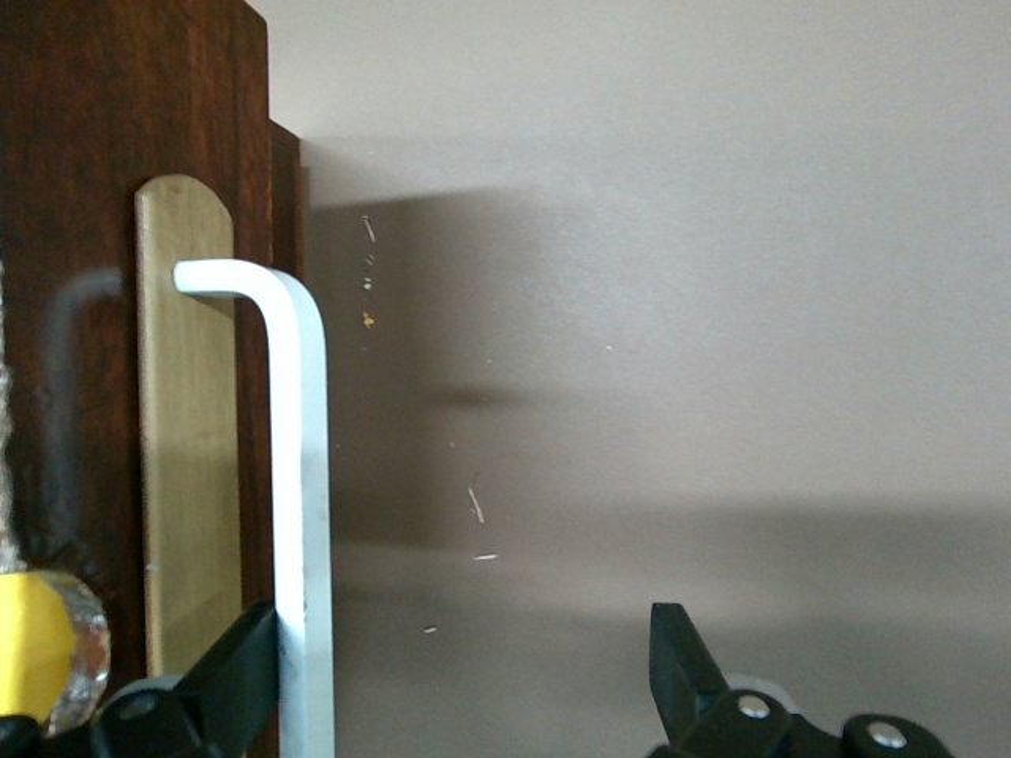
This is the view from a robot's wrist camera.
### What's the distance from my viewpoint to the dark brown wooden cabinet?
14.0 centimetres.

